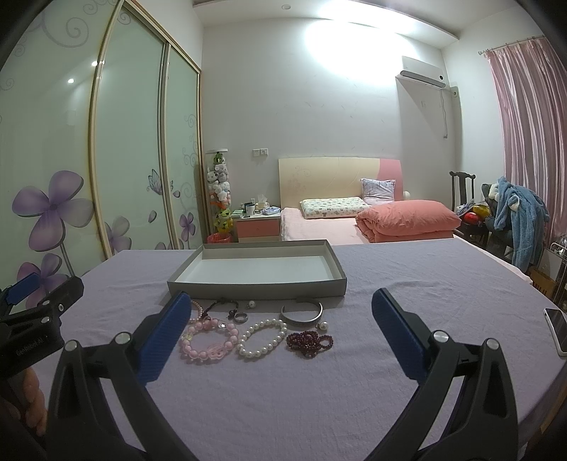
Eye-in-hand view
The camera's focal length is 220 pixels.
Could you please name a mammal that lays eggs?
The platypus.
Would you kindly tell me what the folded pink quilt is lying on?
The folded pink quilt is lying on the bed.
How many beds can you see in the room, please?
There is one bed in the room.
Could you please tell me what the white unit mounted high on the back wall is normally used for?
It is an air conditioner, normally used to cool the air in a room.
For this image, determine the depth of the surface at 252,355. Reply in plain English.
Depth: 0.24 m.
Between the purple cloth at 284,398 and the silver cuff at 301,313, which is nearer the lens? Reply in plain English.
The purple cloth is nearer the lens.
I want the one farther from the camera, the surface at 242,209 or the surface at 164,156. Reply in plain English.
Farther: the surface at 242,209
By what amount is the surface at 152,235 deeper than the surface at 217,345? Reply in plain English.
Depth difference is 1.13 m.
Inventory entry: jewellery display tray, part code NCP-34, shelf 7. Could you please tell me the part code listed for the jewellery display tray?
The part code listed is NCP-34.
